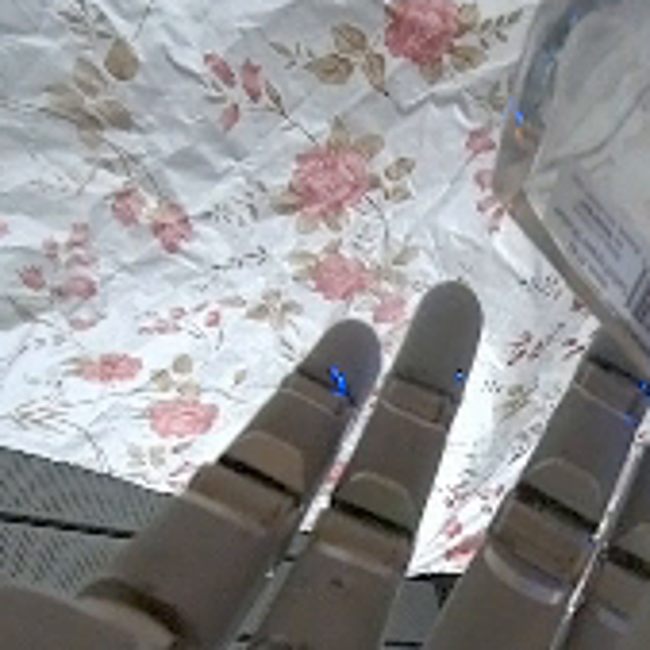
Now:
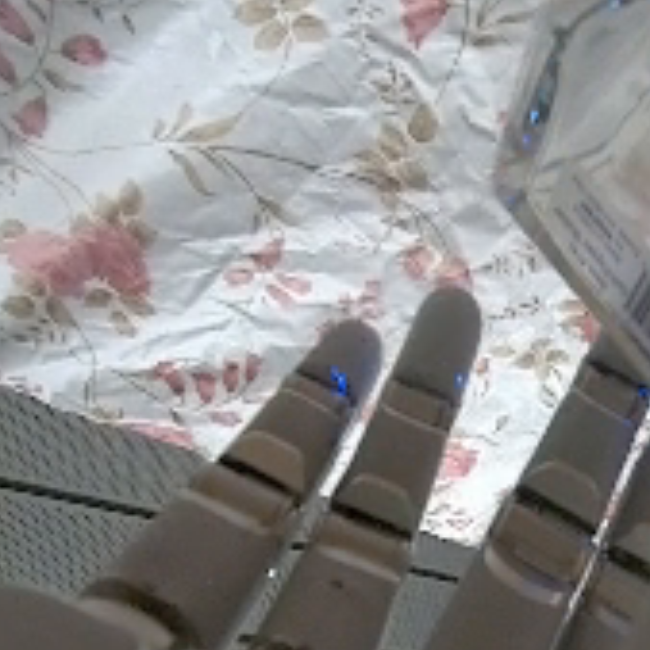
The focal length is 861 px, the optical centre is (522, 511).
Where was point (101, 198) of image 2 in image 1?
out of view
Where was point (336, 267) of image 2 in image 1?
[36, 208]
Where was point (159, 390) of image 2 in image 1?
out of view
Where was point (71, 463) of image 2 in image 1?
out of view
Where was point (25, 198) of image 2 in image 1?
out of view
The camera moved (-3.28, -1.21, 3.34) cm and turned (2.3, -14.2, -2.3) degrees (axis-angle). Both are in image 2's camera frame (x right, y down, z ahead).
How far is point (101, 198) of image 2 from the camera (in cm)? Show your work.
Match in image 1: out of view, so can't triangulate
Depth by eye ≈ 55.1 cm
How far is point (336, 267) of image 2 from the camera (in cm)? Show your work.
Match in image 1: (36, 208)
Lens distortion: small, but non-square pixels can throw off triangulation
Depth by eye ≈ 60.1 cm
